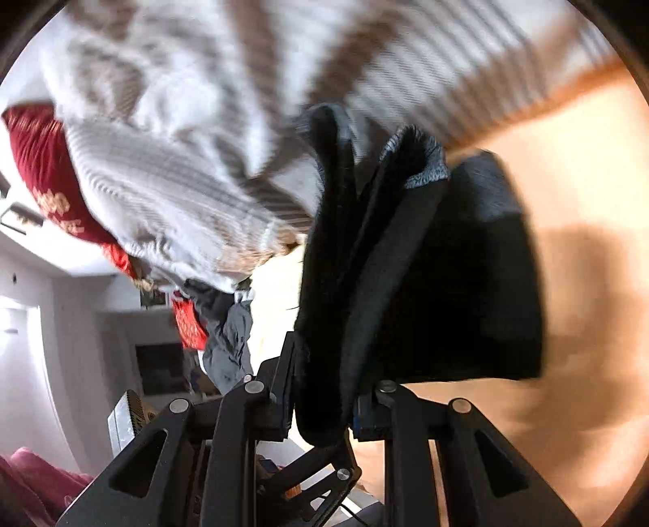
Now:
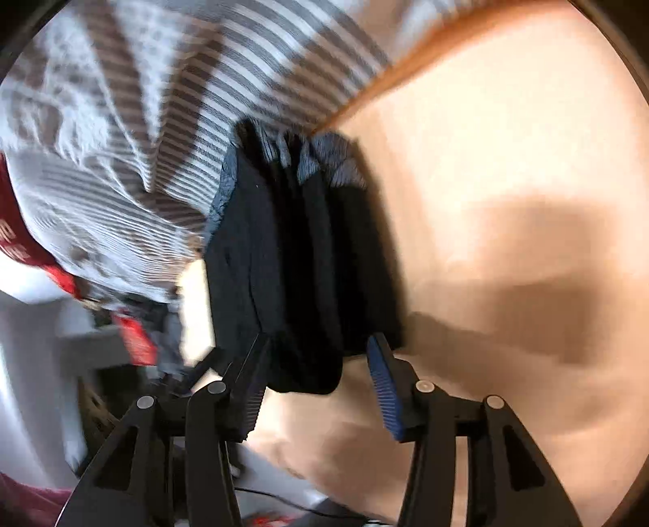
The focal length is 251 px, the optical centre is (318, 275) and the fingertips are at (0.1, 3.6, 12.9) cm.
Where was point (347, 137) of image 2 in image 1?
[500, 159]
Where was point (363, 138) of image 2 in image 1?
[511, 162]
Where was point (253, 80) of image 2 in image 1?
[426, 77]
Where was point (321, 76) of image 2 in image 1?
[489, 92]
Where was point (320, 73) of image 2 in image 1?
[490, 89]
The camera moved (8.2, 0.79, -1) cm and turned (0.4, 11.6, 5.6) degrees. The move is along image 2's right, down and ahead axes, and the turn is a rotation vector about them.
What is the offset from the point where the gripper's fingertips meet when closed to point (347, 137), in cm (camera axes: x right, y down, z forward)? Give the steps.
Match in image 1: (500, 159)
Lens distortion: too large to triangulate
Depth by eye: about 16.2 cm
Right of the camera: about 2.1 cm
Down from the camera: about -10.1 cm
Offset = (right, down, depth) - fingertips = (2.1, -10.1, 16.2) - (0.1, 3.6, 12.9) = (2.0, -13.7, 3.3) cm
Between the fingers? no
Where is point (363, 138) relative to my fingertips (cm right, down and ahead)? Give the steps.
Match in image 1: (511, 162)
Lens distortion: too large to triangulate
Depth by eye: about 15.1 cm
Right of the camera: about 3.1 cm
Down from the camera: about -9.4 cm
Offset = (right, down, depth) - fingertips = (3.1, -9.4, 15.1) - (0.1, 3.6, 12.9) = (3.0, -13.0, 2.2) cm
Between the fingers? no
